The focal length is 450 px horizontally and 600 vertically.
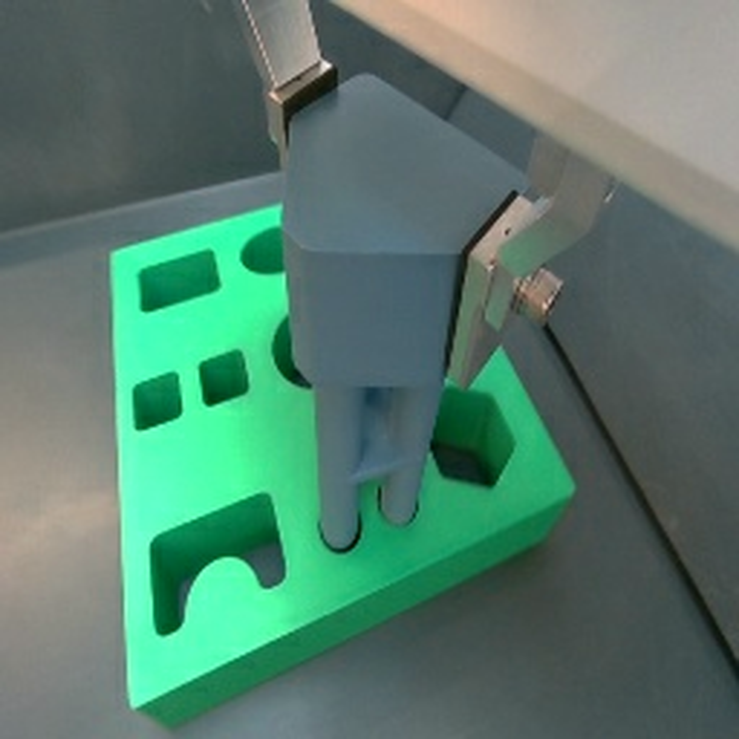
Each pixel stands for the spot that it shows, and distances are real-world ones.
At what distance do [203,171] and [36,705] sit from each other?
13.10 inches

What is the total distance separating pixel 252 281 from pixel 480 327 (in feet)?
0.718

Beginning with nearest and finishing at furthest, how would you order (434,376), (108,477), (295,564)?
1. (434,376)
2. (295,564)
3. (108,477)

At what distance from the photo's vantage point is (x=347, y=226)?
114 millimetres

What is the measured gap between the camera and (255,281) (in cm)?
30.8

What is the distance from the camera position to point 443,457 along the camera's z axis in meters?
0.303

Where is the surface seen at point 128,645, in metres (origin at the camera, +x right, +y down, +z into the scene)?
(-0.104, 0.093, 0.200)

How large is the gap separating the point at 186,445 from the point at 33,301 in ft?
0.701

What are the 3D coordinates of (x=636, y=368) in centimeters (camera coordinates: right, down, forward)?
(18.7, -0.1, 30.4)

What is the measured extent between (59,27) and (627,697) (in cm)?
49.3

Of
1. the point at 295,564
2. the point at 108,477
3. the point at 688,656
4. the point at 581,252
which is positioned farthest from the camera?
the point at 581,252

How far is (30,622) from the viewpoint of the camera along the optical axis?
249mm

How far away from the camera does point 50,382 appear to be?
324mm

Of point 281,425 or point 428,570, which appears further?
point 281,425

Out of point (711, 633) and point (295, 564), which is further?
point (711, 633)

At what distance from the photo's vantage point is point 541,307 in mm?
112

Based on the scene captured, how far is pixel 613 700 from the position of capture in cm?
24.2

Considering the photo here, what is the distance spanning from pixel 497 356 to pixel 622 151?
8.87 inches

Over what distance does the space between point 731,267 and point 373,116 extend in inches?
9.74

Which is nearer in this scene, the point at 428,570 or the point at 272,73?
the point at 272,73

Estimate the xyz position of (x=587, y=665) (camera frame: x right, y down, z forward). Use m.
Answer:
(0.126, 0.124, 0.249)

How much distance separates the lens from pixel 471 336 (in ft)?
0.399

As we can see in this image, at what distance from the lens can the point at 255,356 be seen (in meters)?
0.279
